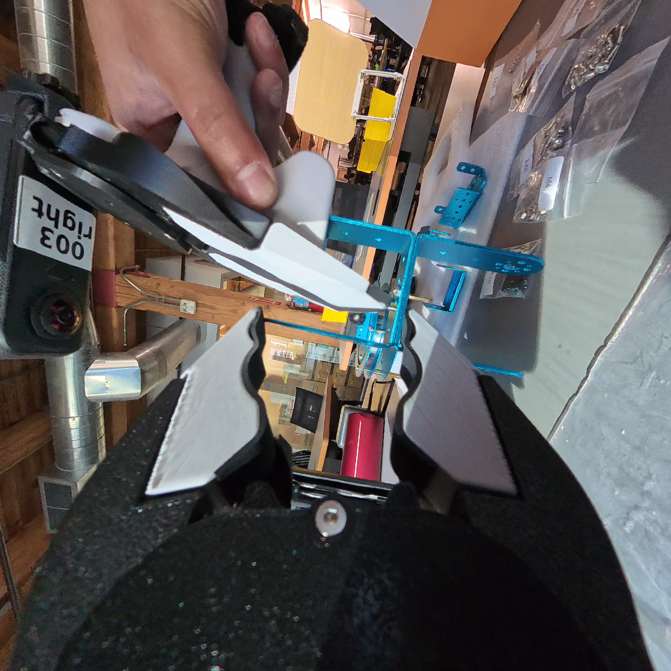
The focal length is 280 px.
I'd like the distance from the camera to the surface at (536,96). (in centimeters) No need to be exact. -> Approximately 21 centimeters.
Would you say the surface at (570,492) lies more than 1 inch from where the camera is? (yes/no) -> yes
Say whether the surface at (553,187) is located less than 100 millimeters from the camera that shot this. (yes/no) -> no
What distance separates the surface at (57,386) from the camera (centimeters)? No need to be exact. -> It's about 231 centimeters away.
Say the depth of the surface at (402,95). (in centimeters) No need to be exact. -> Approximately 97 centimeters.
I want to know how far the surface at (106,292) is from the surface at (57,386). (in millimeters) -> 865 millimeters
